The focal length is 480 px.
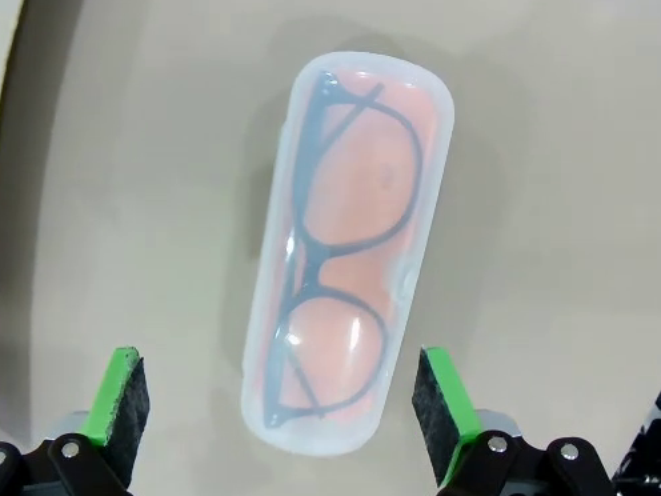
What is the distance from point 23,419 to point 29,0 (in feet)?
0.752

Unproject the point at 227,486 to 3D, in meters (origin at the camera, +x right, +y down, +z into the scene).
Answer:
(-0.056, 0.131, 0.239)

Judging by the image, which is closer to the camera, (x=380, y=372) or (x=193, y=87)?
(x=193, y=87)

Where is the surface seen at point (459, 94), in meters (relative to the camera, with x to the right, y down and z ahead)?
(0.054, -0.064, 0.189)

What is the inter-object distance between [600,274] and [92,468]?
0.220 meters

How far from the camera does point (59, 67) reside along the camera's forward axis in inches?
7.26

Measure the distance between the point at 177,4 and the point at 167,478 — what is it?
24.1cm

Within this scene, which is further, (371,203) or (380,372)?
(380,372)

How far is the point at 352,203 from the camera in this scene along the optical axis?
0.200 metres

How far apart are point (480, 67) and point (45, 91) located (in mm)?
194

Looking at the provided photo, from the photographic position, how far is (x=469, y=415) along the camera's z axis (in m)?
0.111

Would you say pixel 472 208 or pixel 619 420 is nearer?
pixel 472 208

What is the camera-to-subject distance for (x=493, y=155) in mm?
195

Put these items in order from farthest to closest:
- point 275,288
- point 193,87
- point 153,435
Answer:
point 153,435 → point 275,288 → point 193,87

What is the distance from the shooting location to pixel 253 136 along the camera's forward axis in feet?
0.634

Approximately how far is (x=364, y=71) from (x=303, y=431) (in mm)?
170

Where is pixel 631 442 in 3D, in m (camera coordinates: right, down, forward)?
(0.180, 0.116, 0.233)

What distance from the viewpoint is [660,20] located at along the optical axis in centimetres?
17.8

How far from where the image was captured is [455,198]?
0.654 ft

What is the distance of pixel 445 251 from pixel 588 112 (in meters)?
0.092

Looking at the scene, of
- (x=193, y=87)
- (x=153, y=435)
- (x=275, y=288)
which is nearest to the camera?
(x=193, y=87)

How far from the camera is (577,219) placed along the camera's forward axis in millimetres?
201

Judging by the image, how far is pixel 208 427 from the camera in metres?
0.228
